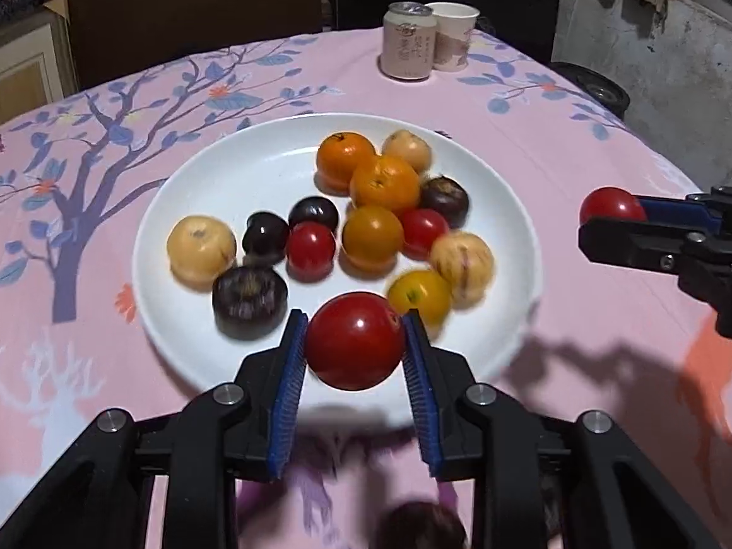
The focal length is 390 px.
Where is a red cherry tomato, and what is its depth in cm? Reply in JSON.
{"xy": [353, 336], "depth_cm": 10.1}
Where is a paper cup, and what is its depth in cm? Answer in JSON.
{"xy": [454, 19], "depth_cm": 42.3}
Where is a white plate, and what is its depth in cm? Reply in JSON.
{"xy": [265, 165], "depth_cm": 30.7}
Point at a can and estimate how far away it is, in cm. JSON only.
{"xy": [409, 23], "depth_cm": 40.3}
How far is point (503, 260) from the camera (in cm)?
24.1
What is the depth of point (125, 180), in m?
0.308
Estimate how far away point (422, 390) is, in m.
0.084
